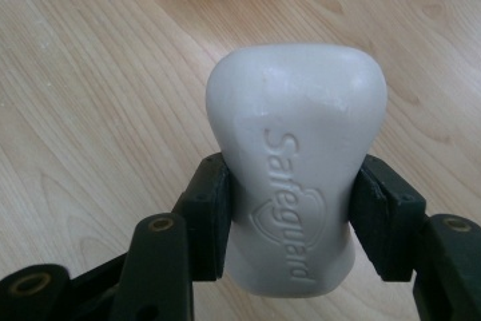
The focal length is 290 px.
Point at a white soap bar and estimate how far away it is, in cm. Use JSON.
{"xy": [297, 94], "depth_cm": 7.2}
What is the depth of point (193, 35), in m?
0.195
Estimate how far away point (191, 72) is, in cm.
19.1
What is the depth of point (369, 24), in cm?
20.6
